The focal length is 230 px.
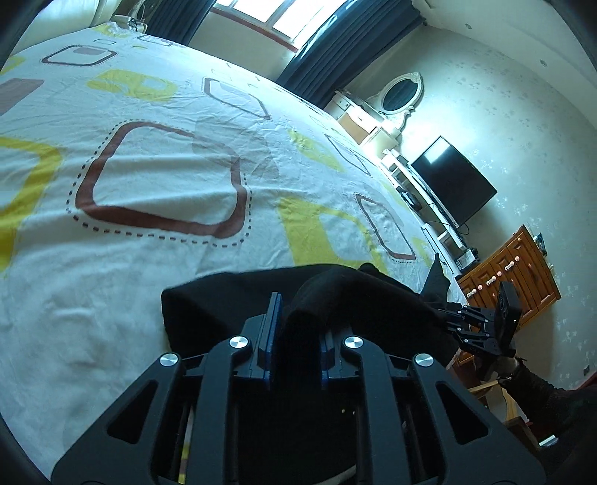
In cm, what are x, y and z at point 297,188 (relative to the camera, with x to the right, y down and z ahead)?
(0.0, -9.9, 42.5)

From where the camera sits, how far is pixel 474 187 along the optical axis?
1.536 metres

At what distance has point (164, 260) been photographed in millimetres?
178

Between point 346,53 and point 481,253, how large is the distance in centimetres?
291.9

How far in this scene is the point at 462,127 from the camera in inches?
71.45

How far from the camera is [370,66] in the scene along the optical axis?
8.564ft

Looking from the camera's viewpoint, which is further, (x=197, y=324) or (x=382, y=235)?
(x=382, y=235)

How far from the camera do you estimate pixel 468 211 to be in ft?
5.134

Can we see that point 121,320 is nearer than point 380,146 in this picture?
Yes

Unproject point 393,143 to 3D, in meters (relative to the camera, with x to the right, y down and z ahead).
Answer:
(1.124, -1.149, 2.368)

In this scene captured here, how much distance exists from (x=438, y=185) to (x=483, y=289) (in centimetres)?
105.1

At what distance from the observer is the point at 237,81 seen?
75.8cm

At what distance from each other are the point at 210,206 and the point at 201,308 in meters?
0.143

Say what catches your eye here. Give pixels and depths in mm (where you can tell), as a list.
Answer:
- TV [453, 181]: 1715 mm
- pants [336, 295]
- wooden cabinet [522, 272]

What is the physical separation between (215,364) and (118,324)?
0.387ft

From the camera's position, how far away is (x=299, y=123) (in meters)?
0.809

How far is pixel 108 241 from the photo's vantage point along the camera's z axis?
149 mm
